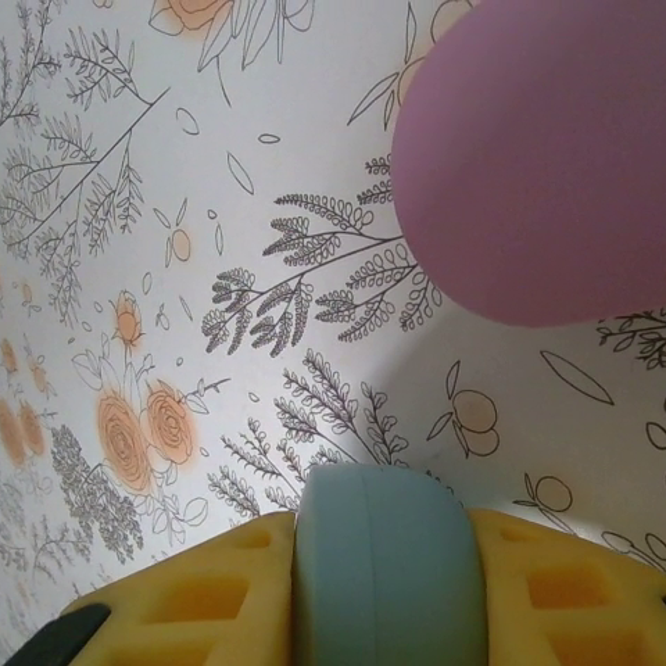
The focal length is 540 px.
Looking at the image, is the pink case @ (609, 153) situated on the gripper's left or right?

right

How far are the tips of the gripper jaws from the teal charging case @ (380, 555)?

0.02m

